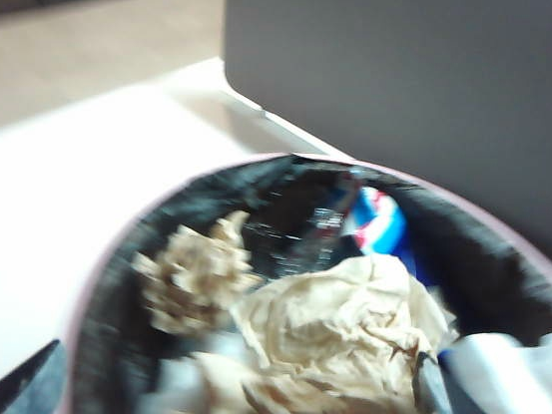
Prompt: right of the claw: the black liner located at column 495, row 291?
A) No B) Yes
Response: B

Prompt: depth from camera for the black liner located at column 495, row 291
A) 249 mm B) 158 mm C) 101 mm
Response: A

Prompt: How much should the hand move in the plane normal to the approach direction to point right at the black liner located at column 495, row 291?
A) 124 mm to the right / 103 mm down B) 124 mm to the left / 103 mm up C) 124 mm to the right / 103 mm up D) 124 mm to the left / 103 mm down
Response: A

